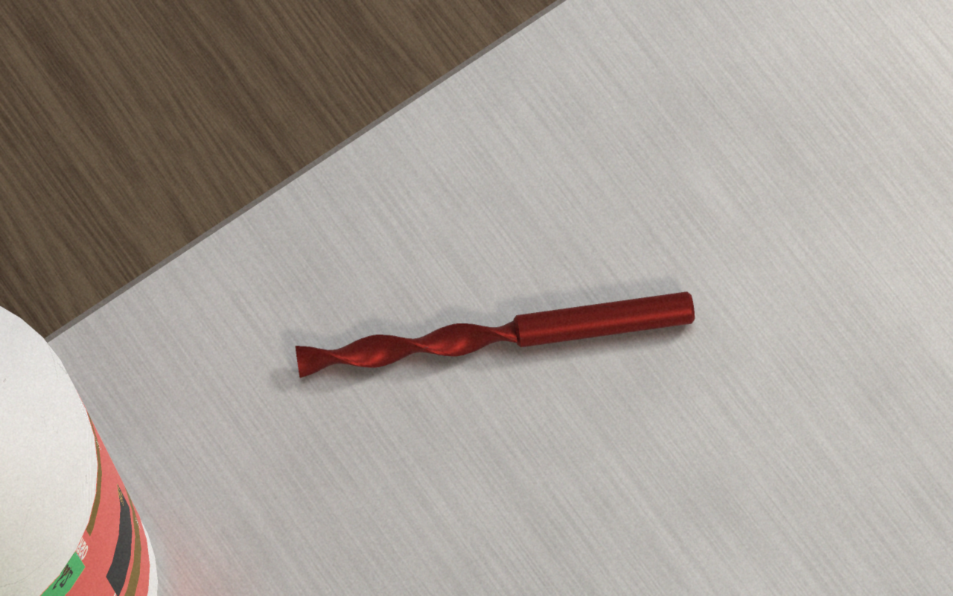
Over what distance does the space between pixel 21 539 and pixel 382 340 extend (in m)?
0.14

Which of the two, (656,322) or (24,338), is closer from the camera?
(24,338)

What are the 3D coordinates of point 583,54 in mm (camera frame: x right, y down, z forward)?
(24, -55, 661)

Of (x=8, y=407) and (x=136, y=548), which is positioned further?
(x=136, y=548)

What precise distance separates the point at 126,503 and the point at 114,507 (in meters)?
0.02

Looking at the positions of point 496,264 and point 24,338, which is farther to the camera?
point 496,264

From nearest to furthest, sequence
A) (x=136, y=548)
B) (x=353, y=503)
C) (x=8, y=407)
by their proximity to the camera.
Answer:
(x=8, y=407) < (x=136, y=548) < (x=353, y=503)

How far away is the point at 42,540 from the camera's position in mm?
511

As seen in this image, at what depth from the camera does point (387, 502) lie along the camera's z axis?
629mm

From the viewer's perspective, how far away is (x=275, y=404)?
2.088 ft

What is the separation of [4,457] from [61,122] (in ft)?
3.01

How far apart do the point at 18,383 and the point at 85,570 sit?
1.99 inches

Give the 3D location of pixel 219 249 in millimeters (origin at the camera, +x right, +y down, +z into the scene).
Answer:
(-57, -11, 648)

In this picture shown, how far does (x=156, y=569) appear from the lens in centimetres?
62.5

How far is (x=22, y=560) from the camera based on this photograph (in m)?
0.51

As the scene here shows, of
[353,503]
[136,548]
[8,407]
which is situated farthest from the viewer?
[353,503]

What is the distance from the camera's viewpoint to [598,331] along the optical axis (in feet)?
2.08

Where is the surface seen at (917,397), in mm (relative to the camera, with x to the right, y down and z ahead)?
(96, 22, 635)

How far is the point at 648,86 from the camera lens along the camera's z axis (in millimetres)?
659

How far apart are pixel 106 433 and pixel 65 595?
99mm

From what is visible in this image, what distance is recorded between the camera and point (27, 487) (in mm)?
505

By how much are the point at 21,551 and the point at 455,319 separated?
15.8 cm

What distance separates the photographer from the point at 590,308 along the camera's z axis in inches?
25.02
